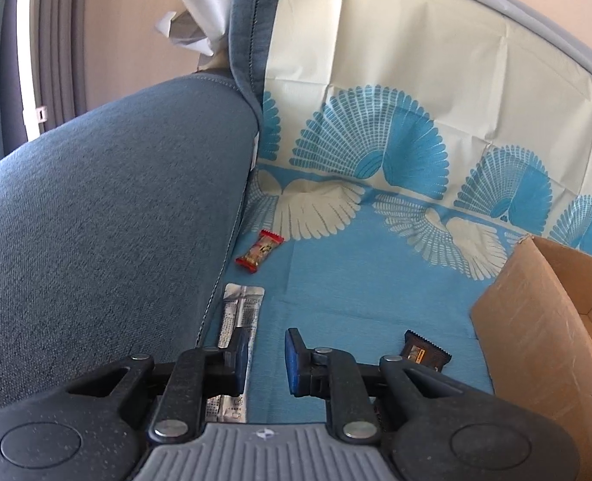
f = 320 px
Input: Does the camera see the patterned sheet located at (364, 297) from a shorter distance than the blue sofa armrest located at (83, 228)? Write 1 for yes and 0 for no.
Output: 0
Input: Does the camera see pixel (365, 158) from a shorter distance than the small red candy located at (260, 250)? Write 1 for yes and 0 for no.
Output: 0
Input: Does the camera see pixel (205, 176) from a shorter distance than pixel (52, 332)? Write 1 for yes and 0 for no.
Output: 0
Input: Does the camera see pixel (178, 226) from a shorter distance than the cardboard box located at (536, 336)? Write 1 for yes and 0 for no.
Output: 1
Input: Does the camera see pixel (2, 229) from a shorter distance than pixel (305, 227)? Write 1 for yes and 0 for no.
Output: 1
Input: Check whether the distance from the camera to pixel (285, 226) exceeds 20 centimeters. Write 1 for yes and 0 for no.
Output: 1
